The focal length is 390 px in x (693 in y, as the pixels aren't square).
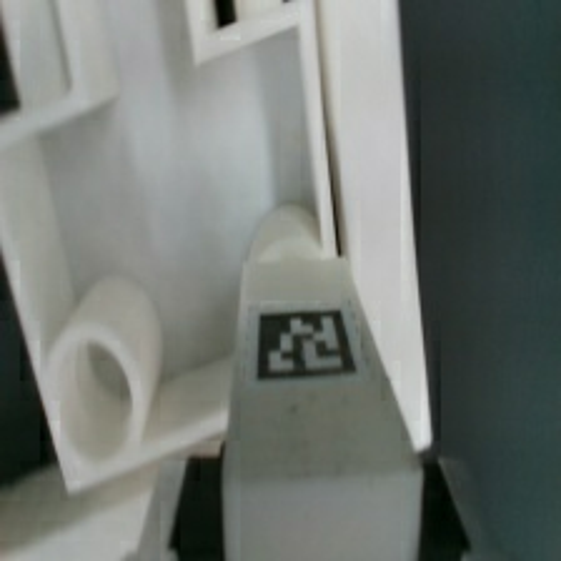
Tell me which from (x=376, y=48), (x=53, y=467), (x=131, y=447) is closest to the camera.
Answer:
(x=376, y=48)

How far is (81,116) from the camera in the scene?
0.465ft

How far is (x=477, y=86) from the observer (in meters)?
0.147

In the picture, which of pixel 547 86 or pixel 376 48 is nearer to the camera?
pixel 376 48

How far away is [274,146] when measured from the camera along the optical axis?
0.147 m

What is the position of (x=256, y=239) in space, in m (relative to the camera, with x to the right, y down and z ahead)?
(-0.010, -0.008, 0.146)

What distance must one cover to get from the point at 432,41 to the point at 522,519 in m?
0.132

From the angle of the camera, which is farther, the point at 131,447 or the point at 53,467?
the point at 53,467

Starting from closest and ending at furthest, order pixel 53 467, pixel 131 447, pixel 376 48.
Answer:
pixel 376 48 → pixel 131 447 → pixel 53 467

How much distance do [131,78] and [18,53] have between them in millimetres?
34

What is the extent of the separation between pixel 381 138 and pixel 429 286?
55 mm

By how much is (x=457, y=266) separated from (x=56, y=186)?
155 millimetres

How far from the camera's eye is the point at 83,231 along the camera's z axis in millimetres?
150

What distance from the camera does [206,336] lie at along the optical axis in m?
0.160

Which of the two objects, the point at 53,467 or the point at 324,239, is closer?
the point at 324,239

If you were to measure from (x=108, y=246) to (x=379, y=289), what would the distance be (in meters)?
0.101

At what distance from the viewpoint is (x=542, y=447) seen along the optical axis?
178 mm

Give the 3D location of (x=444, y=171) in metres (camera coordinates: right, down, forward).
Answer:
(0.062, -0.023, 0.153)

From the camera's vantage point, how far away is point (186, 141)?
0.145 metres

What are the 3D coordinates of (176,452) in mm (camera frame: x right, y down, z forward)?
(-38, 35, 140)

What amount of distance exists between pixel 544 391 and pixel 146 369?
16.6 centimetres

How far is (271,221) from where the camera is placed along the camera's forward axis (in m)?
0.143

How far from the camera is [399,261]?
0.430 feet
